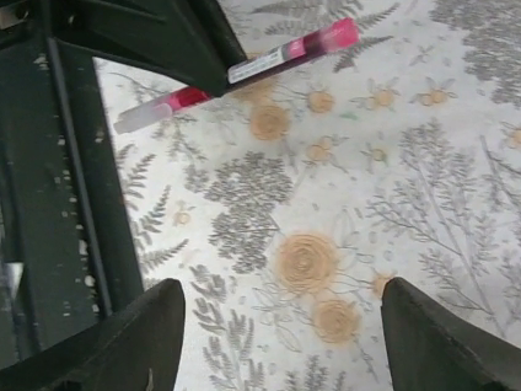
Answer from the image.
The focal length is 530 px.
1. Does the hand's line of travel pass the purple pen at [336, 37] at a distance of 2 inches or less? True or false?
true
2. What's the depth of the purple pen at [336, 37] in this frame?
approx. 7.5 inches
